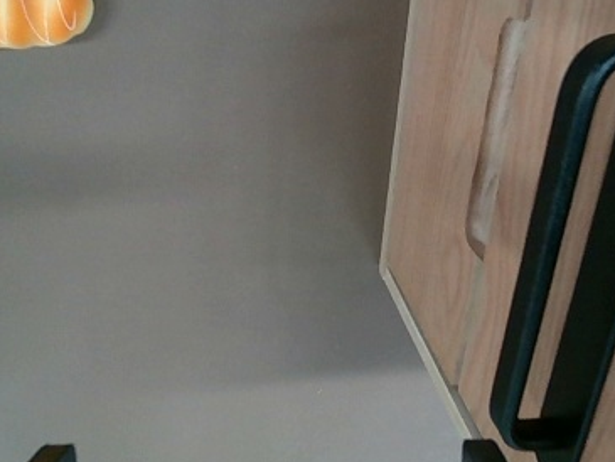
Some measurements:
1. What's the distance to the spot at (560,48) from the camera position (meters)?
Looks like 0.263 meters.
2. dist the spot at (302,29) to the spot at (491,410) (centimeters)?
It comes to 28.0 centimeters.
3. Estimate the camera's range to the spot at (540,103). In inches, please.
Roughly 11.0 inches from the viewpoint.
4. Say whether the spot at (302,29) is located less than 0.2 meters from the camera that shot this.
No
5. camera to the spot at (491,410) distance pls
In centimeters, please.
Maybe 26.7 centimeters.
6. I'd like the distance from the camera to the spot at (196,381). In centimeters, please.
The camera is 55.8 centimeters from the spot at (196,381).
